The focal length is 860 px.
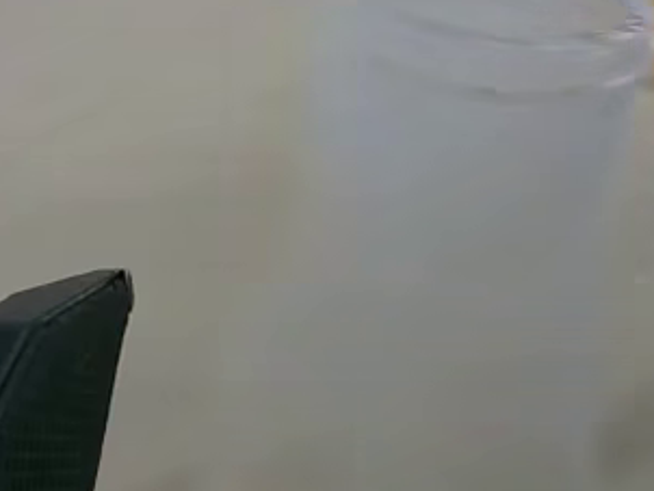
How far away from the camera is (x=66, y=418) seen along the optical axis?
0.078m

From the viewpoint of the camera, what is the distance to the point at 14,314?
7.8cm

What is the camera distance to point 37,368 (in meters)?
0.073

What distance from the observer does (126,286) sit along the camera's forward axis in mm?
100
